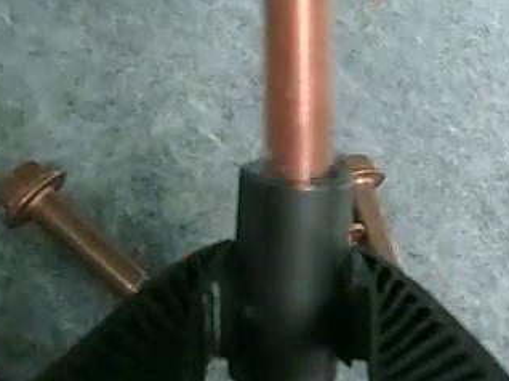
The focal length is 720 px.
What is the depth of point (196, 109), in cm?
24.6
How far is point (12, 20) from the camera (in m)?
0.23
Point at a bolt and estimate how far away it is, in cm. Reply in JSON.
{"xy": [28, 194], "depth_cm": 18.8}
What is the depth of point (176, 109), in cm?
24.2
